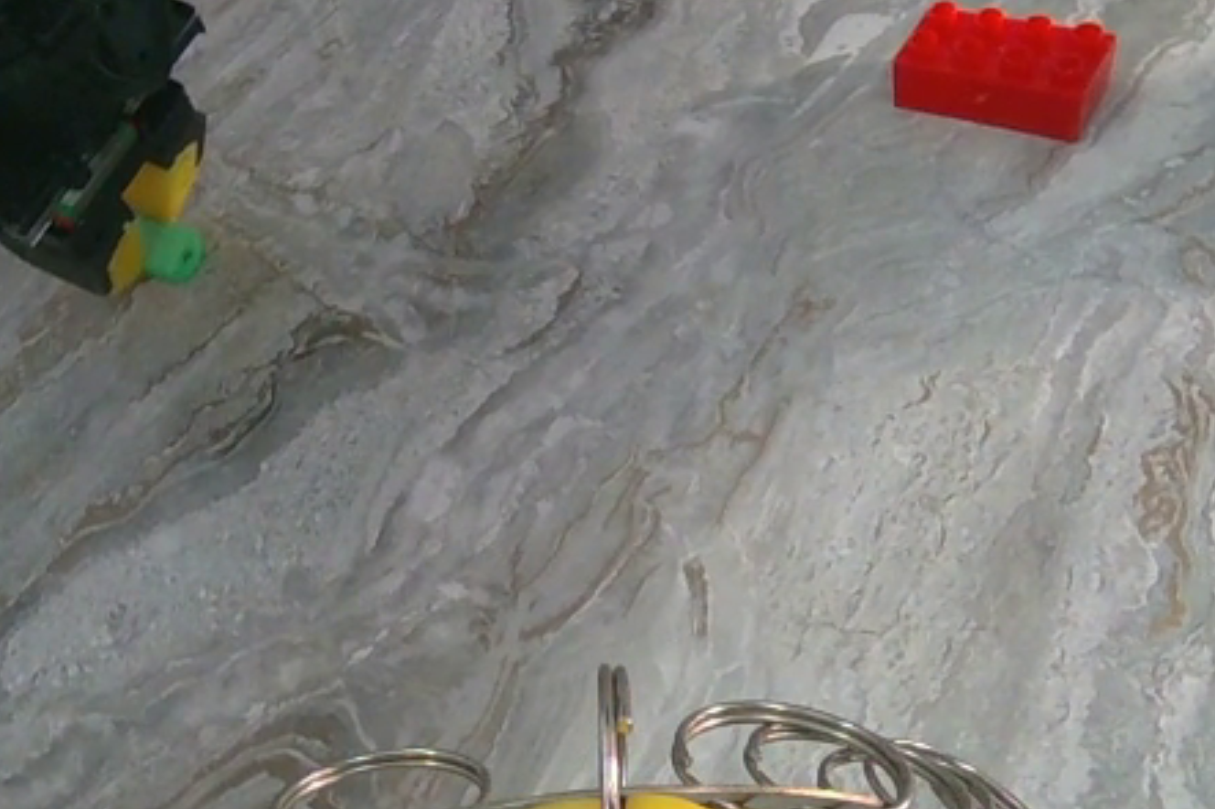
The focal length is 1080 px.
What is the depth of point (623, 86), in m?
0.422
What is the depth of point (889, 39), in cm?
39.8
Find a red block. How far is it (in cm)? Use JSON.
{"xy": [1032, 75], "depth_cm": 34.4}
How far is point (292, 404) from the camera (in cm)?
37.0
